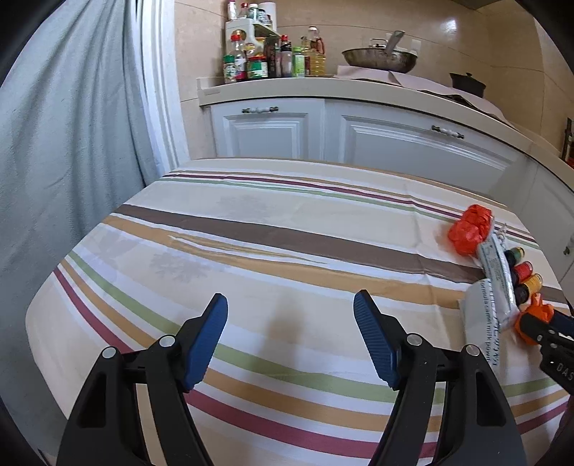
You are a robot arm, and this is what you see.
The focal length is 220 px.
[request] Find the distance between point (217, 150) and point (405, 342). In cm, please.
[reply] It's about 81.4 cm.
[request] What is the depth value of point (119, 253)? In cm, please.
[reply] 21.7 cm.
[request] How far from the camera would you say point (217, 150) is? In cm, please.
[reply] Close to 72.5 cm.
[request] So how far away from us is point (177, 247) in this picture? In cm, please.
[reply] Looks like 22.3 cm.
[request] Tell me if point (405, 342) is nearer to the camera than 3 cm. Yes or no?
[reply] No.
